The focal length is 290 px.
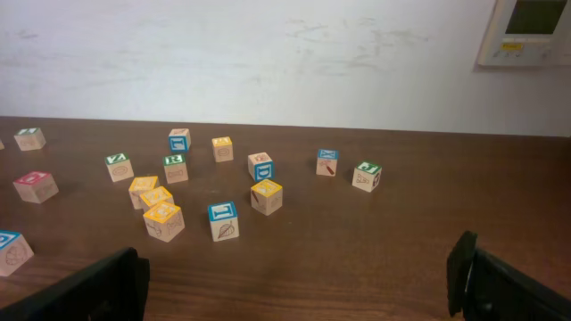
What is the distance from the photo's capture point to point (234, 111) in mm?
622

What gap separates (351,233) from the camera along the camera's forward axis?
0.347m

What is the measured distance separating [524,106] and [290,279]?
0.598m

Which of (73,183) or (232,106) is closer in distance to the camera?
(73,183)

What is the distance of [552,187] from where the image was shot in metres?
0.438

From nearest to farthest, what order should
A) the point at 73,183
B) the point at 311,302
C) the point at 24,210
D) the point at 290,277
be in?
the point at 311,302 < the point at 290,277 < the point at 24,210 < the point at 73,183

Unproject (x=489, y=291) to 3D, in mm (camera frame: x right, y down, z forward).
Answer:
(54, 34, 74)

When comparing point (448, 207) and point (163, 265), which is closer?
point (163, 265)

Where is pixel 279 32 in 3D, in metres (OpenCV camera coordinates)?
(-0.006, -0.236, 0.536)

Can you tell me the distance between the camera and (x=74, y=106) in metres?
0.639

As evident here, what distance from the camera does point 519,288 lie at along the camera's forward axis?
0.066m

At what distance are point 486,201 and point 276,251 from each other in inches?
12.25

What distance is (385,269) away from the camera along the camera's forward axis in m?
0.302

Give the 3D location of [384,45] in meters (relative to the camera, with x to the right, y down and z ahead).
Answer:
(0.187, -0.212, 0.534)

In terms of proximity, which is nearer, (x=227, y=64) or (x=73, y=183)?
(x=73, y=183)

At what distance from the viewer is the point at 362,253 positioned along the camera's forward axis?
320 mm

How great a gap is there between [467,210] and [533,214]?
8.5cm

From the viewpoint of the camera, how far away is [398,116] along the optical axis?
604mm

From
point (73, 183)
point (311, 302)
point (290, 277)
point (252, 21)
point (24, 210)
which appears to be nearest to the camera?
point (311, 302)

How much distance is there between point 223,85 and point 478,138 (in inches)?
21.06

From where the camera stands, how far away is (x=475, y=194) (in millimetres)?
419

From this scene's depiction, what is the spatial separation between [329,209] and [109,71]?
532mm

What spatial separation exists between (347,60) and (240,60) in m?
0.207
